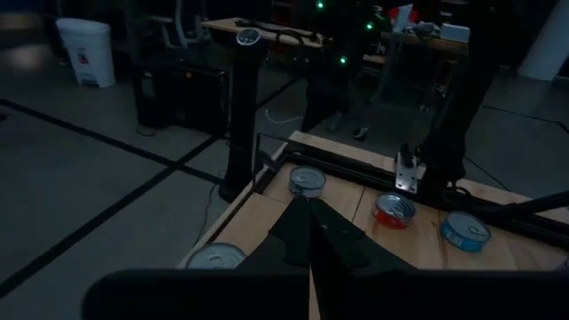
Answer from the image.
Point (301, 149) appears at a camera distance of 0.80 metres.
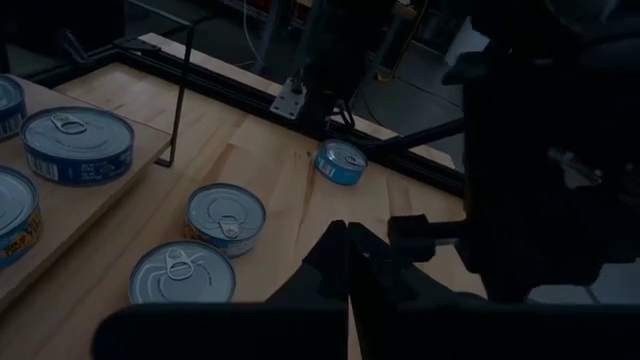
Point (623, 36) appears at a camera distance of 0.17 metres.
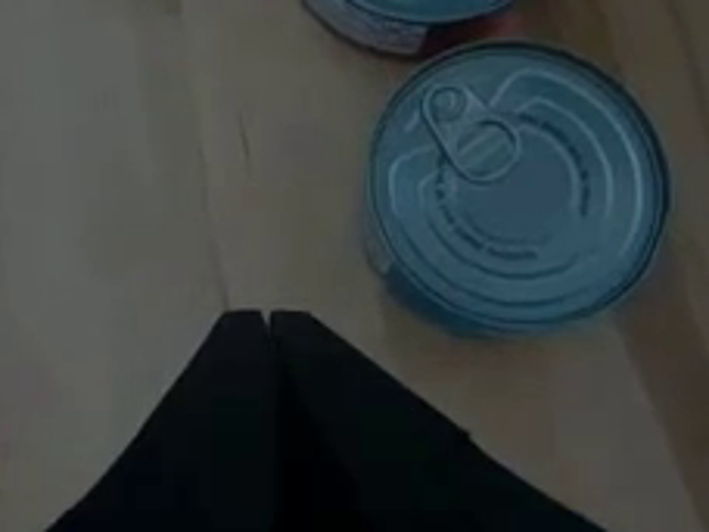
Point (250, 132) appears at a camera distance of 0.33 metres.
